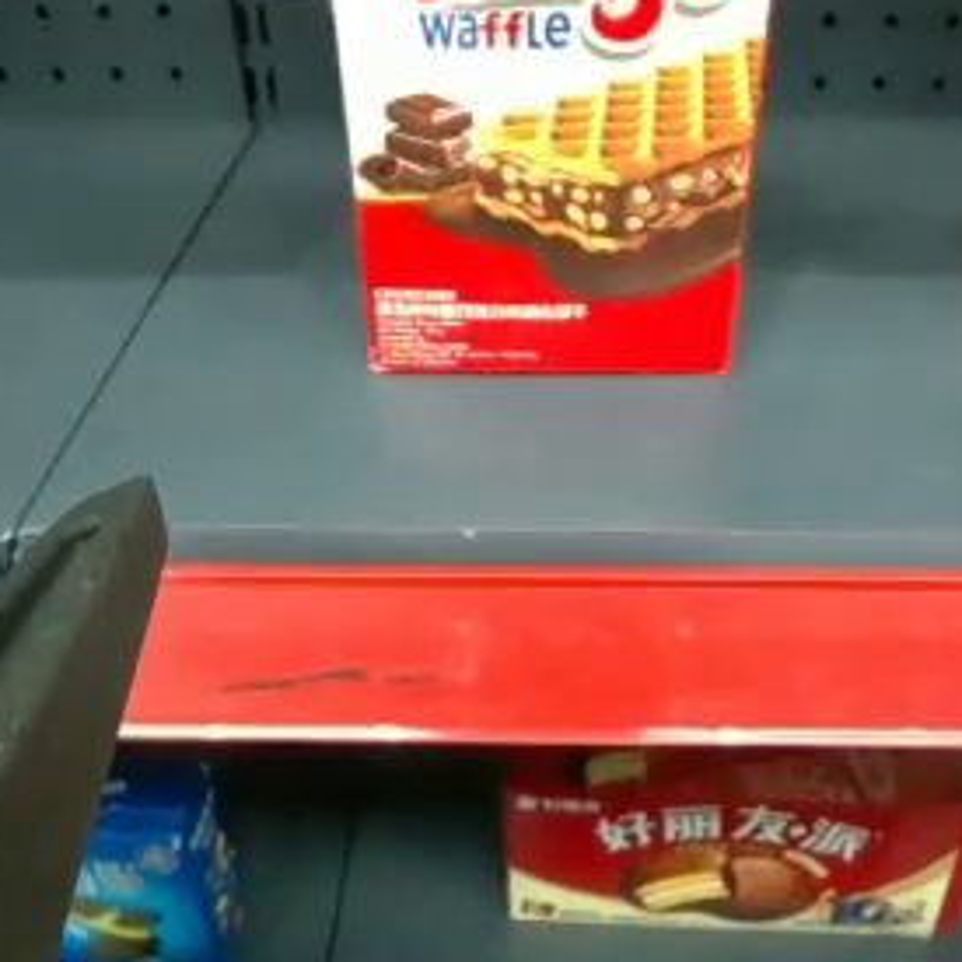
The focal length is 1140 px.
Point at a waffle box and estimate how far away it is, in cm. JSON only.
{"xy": [554, 47], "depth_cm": 28.4}
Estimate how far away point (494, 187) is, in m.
0.30
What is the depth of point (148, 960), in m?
0.62
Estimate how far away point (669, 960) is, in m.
0.66
